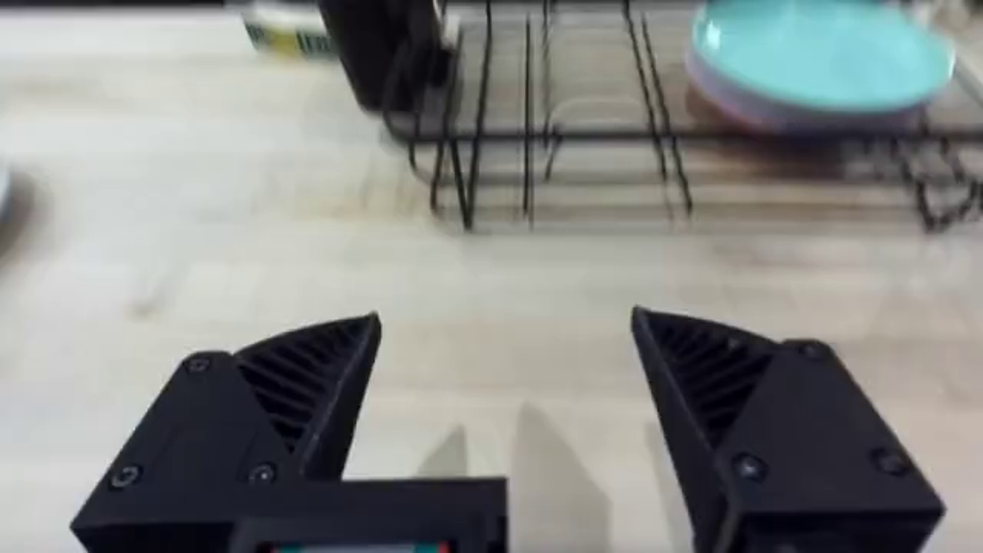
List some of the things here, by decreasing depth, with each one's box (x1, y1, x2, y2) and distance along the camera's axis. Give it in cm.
1. black wire dish rack: [382, 0, 983, 232], 48.5 cm
2. turquoise plate: [693, 0, 955, 112], 43.1 cm

